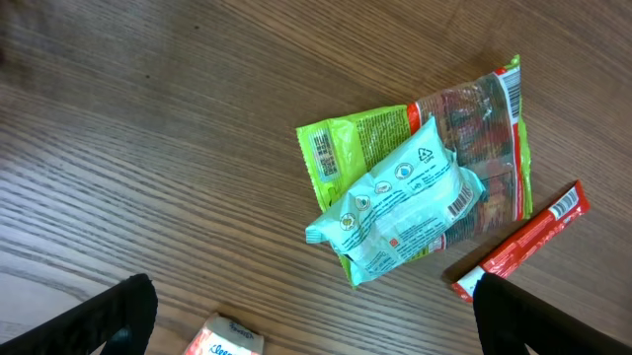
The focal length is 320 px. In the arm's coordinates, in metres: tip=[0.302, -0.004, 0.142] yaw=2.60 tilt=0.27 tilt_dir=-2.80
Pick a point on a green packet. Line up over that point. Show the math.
Green packet: at (348, 142)
Spot straight below the gripper: (281, 171)
Offset right in the picture ≈ 0.048 m
Offset up in the picture ≈ 0.023 m
Picture right, in the arm's axes = (cos(yaw), sin(yaw)) = (cos(2.60), sin(2.60)) = (-0.857, 0.516)
Picture up, in the arm's axes = (-sin(yaw), cos(yaw)) = (-0.516, -0.857)
Move = offset right × picture right + offset up × picture up = 0.048 × (-0.857, 0.516) + 0.023 × (-0.516, -0.857) = (-0.053, 0.005) m
New position = tip + move = (0.302, -0.004) + (-0.053, 0.005) = (0.249, 0.001) m
Distance to move = √((-0.053)² + 0.005²) = 0.053 m
Lined up already (within 0.02 m)? 0.053 ≥ 0.02, so no
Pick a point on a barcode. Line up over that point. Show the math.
Barcode: at (569, 200)
Spot straight below the gripper: (281, 171)
Offset right in the picture ≈ 0.266 m
Offset up in the picture ≈ -0.034 m
Picture right, in the arm's axes = (cos(yaw), sin(yaw)) = (cos(2.60), sin(2.60)) = (-0.857, 0.516)
Picture up, in the arm's axes = (-sin(yaw), cos(yaw)) = (-0.516, -0.857)
Move = offset right × picture right + offset up × picture up = 0.266 × (-0.857, 0.516) + (-0.034) × (-0.516, -0.857) = (-0.210, 0.166) m
New position = tip + move = (0.302, -0.004) + (-0.210, 0.166) = (0.092, 0.162) m
Distance to move = √((-0.210)² + 0.166²) = 0.268 m
Lined up already (within 0.02 m)? 0.268 ≥ 0.02, so no
